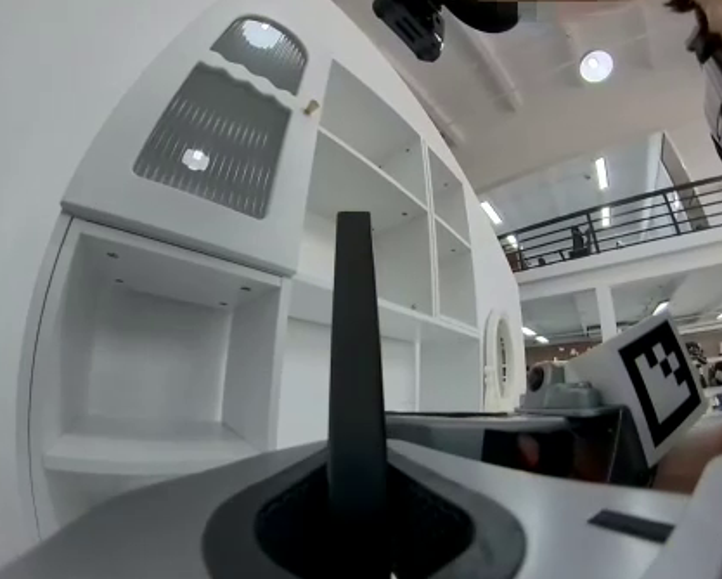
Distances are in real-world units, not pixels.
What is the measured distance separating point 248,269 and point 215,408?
327mm

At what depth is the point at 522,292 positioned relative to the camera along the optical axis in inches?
158.30

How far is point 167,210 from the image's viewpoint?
0.830ft

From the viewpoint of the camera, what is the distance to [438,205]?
1056 mm

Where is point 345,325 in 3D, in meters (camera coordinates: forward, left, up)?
(0.103, 0.006, -0.014)

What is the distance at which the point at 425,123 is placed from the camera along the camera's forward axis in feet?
5.375

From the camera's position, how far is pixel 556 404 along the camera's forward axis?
0.116m

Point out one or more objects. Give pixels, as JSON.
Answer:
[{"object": "railed gallery", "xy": [622, 219]}]

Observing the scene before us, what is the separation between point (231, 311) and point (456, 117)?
5.067m

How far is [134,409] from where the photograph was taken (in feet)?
1.146

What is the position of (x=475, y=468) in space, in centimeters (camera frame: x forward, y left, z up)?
(7.3, -3.9, -5.9)

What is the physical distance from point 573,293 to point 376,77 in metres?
4.218

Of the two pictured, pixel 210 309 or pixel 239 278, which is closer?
pixel 239 278

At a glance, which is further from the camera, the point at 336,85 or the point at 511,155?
the point at 511,155

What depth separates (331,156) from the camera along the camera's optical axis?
1.776ft

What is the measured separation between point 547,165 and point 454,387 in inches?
182.23

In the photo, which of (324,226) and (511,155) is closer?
(324,226)

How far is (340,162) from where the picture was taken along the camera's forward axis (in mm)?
559
